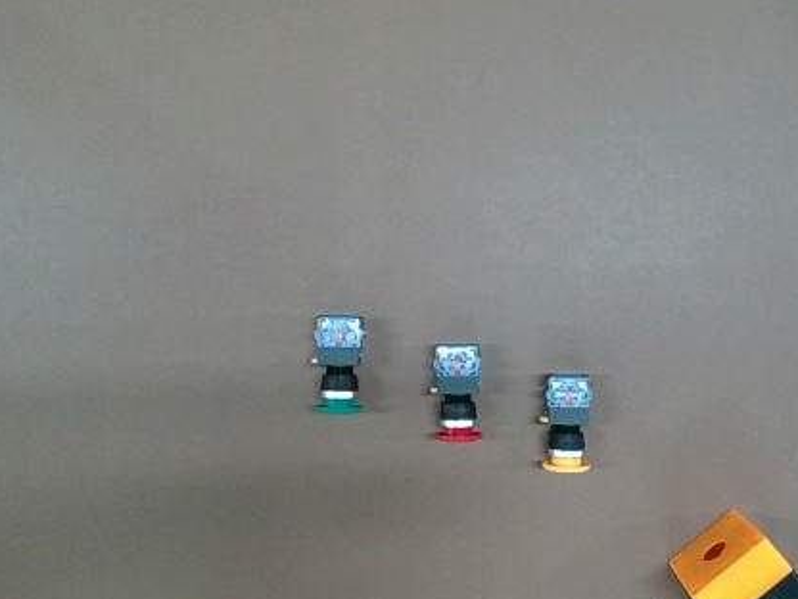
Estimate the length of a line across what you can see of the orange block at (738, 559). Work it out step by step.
Real span ≈ 7.0 cm
Edge pixels: (693, 597), (766, 537)
Apparent span = sqrt((766 - 693)^2 + (597 - 537)^2) = 94 px
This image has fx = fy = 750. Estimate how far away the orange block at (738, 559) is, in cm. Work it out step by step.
Distance from the camera = focal length * real span / apparent span = 750 * 7.0 / 94 = 55.9 cm
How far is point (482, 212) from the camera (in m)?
0.595
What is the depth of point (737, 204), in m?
0.593
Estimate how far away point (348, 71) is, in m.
0.583
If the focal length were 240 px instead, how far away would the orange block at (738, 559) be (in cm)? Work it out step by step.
Distance from the camera = focal length * real span / apparent span = 240 * 7.0 / 94 = 17.9 cm
